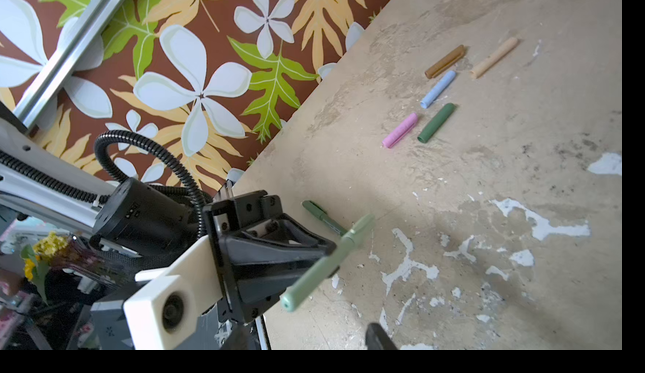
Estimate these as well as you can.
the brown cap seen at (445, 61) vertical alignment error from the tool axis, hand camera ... 9 centimetres up
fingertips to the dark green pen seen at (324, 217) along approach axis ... 26 centimetres
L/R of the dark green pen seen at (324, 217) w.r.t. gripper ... Right
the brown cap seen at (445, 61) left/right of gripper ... Right
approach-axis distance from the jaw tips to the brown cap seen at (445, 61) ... 36 centimetres
